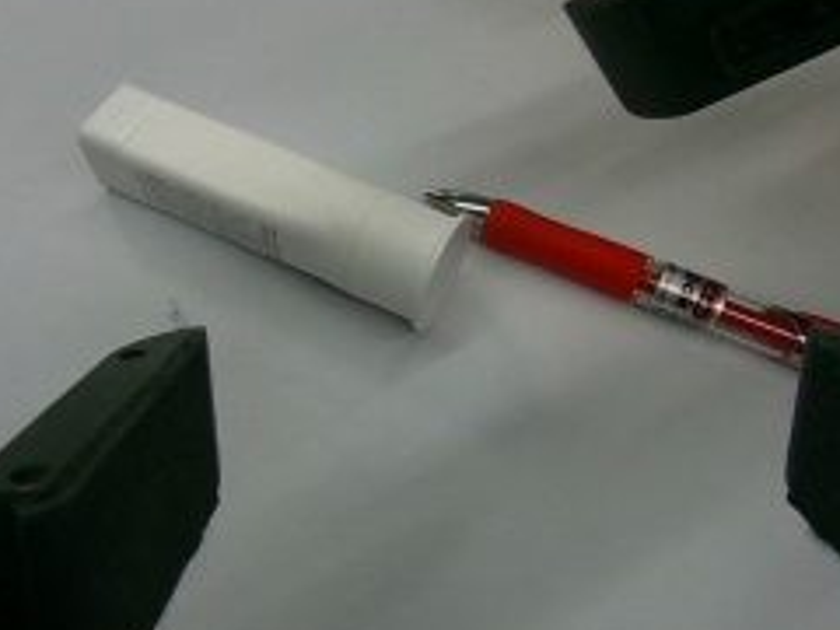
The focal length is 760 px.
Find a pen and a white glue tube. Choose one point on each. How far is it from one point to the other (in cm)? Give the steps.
Pen: pixel (610, 267), depth ≈ 17.8 cm
White glue tube: pixel (236, 183), depth ≈ 16.6 cm
Offset across the image ≈ 8.6 cm
Depth offset = 17.8 - 16.6 = 1.2 cm
Distance = √(offset across the image² + depth offset²) = √(8.6² + 1.2²) = 8.7 cm
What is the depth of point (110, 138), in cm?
17.1
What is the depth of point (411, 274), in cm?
15.8
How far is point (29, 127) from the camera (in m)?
0.193
